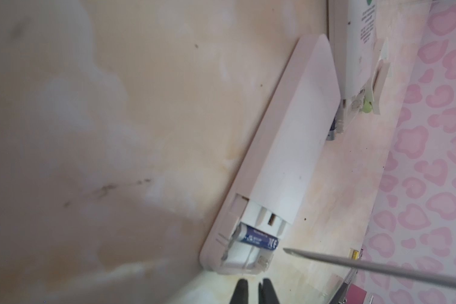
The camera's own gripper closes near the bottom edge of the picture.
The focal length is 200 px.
Input: Where is the blue battery vertically relative to where my hand is pointing, in the wrist camera image? (Unit: centimetres)
Output: 1.6 up
Input: What is the distance between the camera and the blue battery? (Unit: centimetres) Number only.
Output: 10.2
